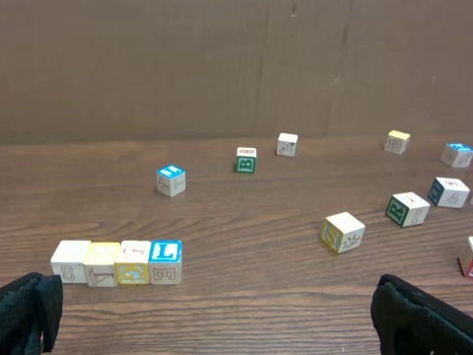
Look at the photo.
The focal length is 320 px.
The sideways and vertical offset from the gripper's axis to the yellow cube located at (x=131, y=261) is 66 mm left and 125 mm down.
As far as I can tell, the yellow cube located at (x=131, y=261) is 294 mm from the camera.
